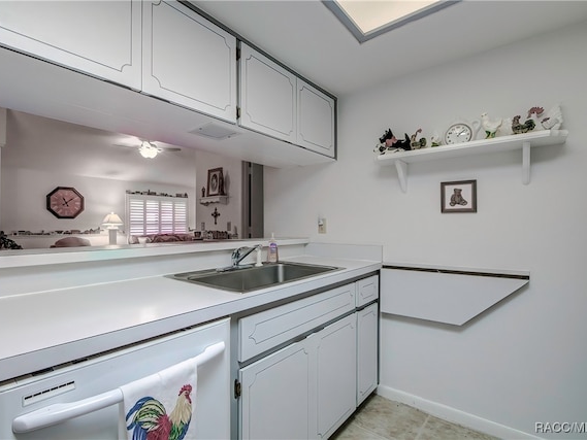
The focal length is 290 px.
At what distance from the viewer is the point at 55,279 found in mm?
1099

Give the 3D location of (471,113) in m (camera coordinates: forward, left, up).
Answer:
(1.78, -1.05, 0.63)

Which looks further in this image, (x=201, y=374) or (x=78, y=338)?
(x=201, y=374)

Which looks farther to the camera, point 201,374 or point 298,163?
point 298,163

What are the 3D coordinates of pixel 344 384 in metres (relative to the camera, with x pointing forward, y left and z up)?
(1.61, -0.27, -0.90)

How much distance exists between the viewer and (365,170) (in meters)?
2.15

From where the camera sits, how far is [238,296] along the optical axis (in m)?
1.06

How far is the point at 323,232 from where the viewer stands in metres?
2.35

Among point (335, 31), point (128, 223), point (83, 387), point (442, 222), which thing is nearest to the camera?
point (83, 387)

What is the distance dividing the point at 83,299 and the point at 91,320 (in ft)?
0.93

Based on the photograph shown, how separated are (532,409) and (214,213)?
310cm

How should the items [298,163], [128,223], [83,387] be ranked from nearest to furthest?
[83,387], [298,163], [128,223]

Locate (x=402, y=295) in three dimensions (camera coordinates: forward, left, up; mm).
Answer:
(1925, -700, -486)

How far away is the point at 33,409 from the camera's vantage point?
0.57 meters

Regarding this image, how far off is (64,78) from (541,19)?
83.0 inches

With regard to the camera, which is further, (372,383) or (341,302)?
(372,383)

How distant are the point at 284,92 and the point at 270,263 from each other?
108cm

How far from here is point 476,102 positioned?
69.8 inches

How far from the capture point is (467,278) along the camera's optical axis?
1707 mm

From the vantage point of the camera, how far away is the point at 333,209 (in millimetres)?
2304

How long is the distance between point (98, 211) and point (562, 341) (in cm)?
716

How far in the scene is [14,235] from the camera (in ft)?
16.2

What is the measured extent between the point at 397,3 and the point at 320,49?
419 mm
